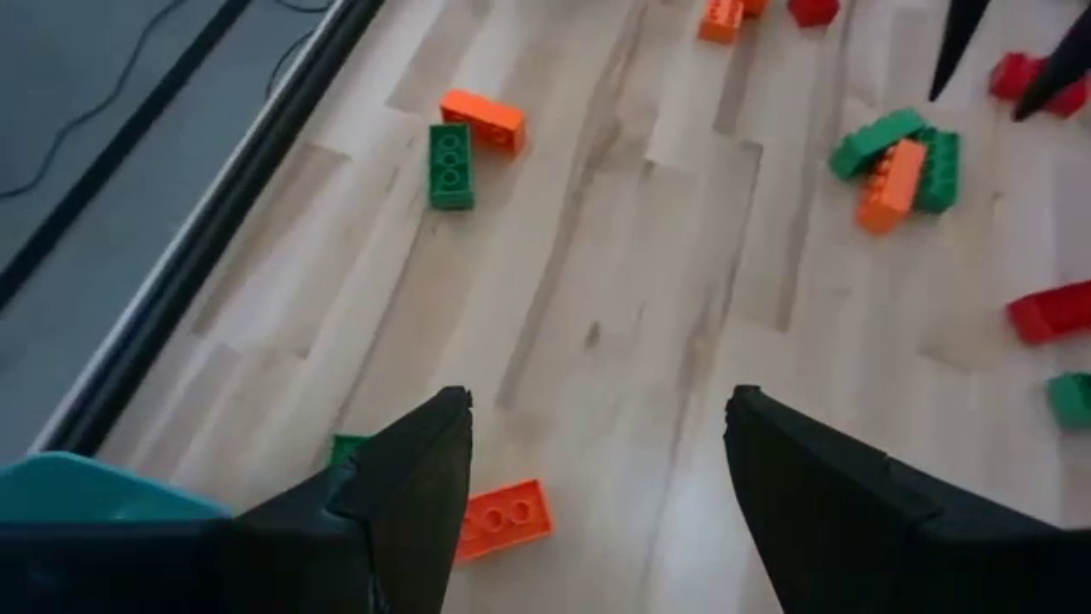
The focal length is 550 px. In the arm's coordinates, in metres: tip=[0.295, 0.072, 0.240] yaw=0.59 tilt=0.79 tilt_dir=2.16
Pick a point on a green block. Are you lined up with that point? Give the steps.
Green block: pixel (449, 135)
Where the gripper would land if lowered vertically: (568, 518)
Gap right in the picture ≈ -0.088 m
Gap up in the picture ≈ 0.272 m
Picture right, in the arm's axes = (cos(yaw), sin(yaw)) = (cos(0.59), sin(0.59)) = (0.831, 0.556)
Picture up, in the arm's axes = (-sin(yaw), cos(yaw)) = (-0.556, 0.831)
Move = gap right * picture right + gap up * picture up = -0.088 * (0.831, 0.556) + 0.272 * (-0.556, 0.831) = (-0.224, 0.177) m
Target = tip + move = (0.295, 0.072) + (-0.224, 0.177) = (0.071, 0.249) m
Length of the move = sqrt((-0.224)^2 + 0.177^2) = 0.285 m
Lined up (within 0.02 m)? 0.285 >= 0.02, so no
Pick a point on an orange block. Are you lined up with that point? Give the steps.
Orange block: pixel (505, 521)
Where the gripper would land if lowered vertically: (568, 518)
Gap right in the picture ≈ -0.037 m
Gap up in the picture ≈ -0.003 m
Picture right, in the arm's axes = (cos(yaw), sin(yaw)) = (cos(0.59), sin(0.59)) = (0.831, 0.556)
Picture up, in the arm's axes = (-sin(yaw), cos(yaw)) = (-0.556, 0.831)
Move = gap right * picture right + gap up * picture up = -0.037 * (0.831, 0.556) + (-0.003) * (-0.556, 0.831) = (-0.029, -0.023) m
Target = tip + move = (0.295, 0.072) + (-0.029, -0.023) = (0.266, 0.049) m
Length of the move = sqrt((-0.029)^2 + (-0.023)^2) = 0.037 m
Lined up (within 0.02 m)? 0.037 >= 0.02, so no
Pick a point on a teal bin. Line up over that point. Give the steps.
Teal bin: pixel (58, 486)
Where the gripper would land if lowered vertically: (568, 518)
Gap right in the picture ≈ -0.270 m
Gap up in the picture ≈ 0.010 m
Picture right, in the arm's axes = (cos(yaw), sin(yaw)) = (cos(0.59), sin(0.59)) = (0.831, 0.556)
Picture up, in the arm's axes = (-sin(yaw), cos(yaw)) = (-0.556, 0.831)
Move = gap right * picture right + gap up * picture up = -0.270 * (0.831, 0.556) + 0.010 * (-0.556, 0.831) = (-0.230, -0.142) m
Target = tip + move = (0.295, 0.072) + (-0.230, -0.142) = (0.065, -0.070) m
Length of the move = sqrt((-0.230)^2 + (-0.142)^2) = 0.270 m
Lined up to begin with (within 0.02 m)? 0.270 >= 0.02, so no
